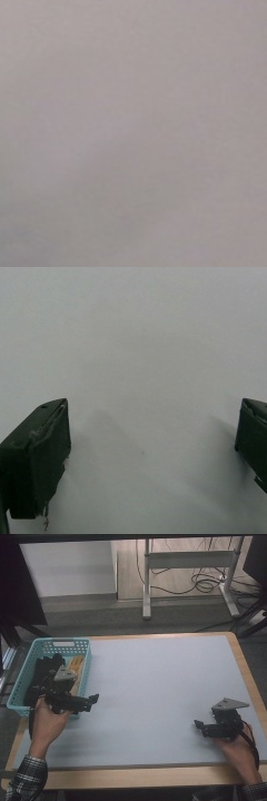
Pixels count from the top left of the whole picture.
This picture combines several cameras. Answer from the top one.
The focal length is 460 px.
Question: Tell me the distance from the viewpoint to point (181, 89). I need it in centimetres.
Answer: Depth: 27.5 centimetres.

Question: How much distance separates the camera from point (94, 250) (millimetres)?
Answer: The depth is 215 millimetres.

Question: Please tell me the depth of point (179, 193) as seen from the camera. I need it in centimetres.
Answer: About 23.8 centimetres.

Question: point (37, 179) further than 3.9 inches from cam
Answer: yes

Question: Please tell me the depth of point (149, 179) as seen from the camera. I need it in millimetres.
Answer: Its depth is about 240 millimetres.

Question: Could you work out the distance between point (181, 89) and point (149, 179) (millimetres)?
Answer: approx 63 millimetres

